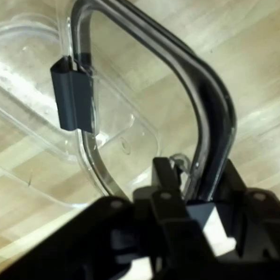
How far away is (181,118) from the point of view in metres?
0.377

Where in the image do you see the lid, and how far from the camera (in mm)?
[151, 96], 352 mm

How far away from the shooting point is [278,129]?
426 millimetres

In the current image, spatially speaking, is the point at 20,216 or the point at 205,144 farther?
the point at 20,216

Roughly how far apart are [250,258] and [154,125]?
265 millimetres

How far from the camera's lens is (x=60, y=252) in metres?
0.094

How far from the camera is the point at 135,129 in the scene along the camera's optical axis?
375 mm

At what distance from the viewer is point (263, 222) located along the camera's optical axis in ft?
0.349

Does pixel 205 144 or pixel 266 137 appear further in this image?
pixel 266 137

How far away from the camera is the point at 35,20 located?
0.279 m

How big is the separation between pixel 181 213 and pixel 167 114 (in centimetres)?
26.2

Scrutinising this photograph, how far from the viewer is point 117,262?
0.119 metres

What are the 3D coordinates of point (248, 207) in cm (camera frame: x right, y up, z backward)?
(3.9, -2.4, -12.3)

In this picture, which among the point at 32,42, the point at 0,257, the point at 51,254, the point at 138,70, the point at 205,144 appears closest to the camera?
the point at 51,254

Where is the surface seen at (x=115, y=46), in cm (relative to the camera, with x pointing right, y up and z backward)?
(-2.2, 8.3, -30.8)

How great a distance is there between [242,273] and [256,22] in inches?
11.18

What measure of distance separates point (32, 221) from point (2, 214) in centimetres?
4.0

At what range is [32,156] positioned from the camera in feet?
1.221
